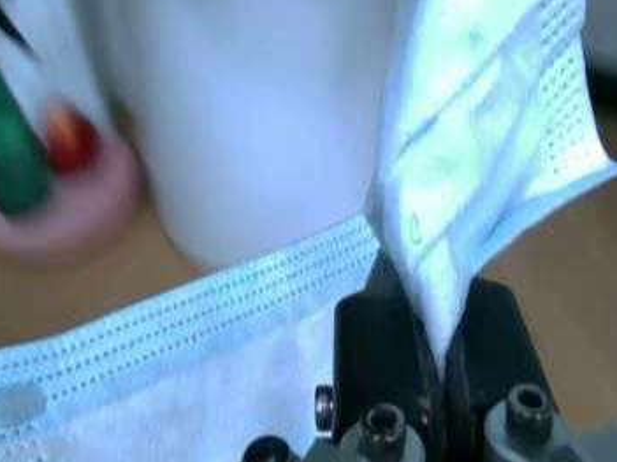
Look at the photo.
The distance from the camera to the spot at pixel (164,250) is 0.754 m.
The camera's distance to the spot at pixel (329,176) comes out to 0.627 m.
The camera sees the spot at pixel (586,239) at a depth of 0.695 m.
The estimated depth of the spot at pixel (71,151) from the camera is 0.816 m.
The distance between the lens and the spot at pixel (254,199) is 0.631 m.
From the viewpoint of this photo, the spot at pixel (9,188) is 0.782 m away.
